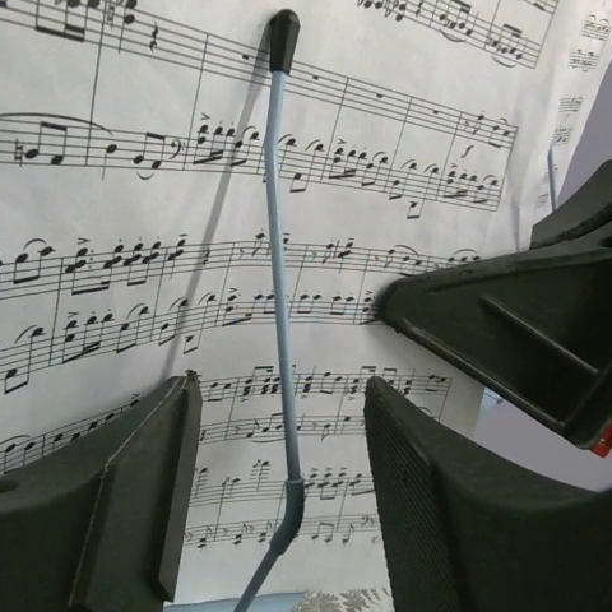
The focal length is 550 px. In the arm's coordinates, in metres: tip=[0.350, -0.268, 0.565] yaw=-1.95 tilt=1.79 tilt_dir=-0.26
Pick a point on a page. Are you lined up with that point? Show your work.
Page: pixel (61, 193)
Going straight down, the gripper lands at: (233, 445)
Offset right in the image ~ -0.063 m
Offset up in the image ~ -0.015 m (as if seen from straight overhead; perspective puts the point's pixel above the landing spot)
Image right, in the arm's axes = (cos(yaw), sin(yaw)) = (cos(-1.95), sin(-1.95)) = (-0.370, -0.929)
Image up, in the arm's axes = (-sin(yaw), cos(yaw)) = (0.929, -0.370)
Move = offset right * image right + offset up * image up = -0.063 * (-0.370, -0.929) + (-0.015) * (0.929, -0.370) = (0.009, 0.064) m
Goal = tip + move = (0.350, -0.268) + (0.009, 0.064) = (0.359, -0.204) m
Length of the move = sqrt(0.009**2 + 0.064**2) = 0.065 m
Lined up (within 0.02 m)? 0.065 >= 0.02, so no
